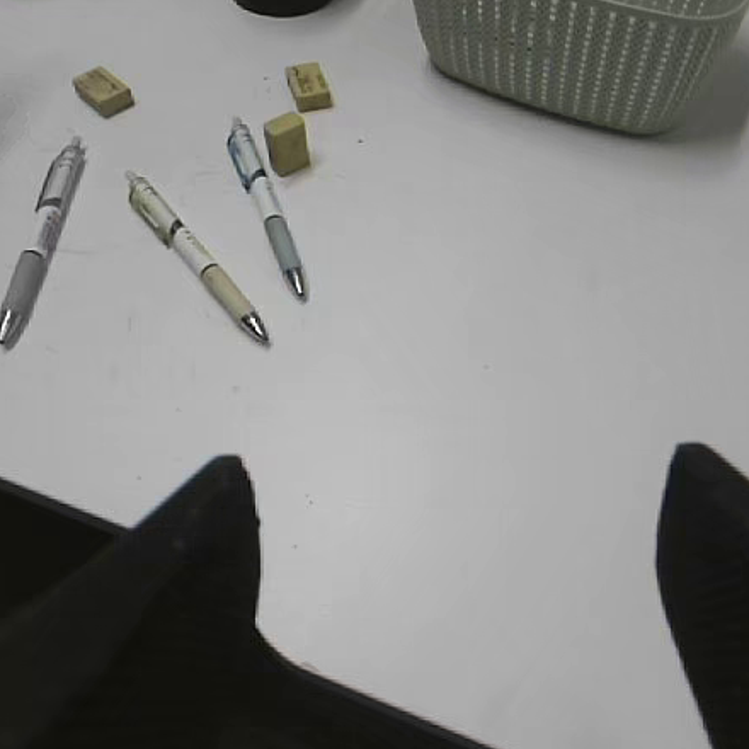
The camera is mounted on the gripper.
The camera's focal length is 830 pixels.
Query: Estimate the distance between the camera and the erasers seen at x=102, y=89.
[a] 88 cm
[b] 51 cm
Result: [b] 51 cm
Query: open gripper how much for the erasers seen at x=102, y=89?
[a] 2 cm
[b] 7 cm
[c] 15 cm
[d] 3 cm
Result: [d] 3 cm
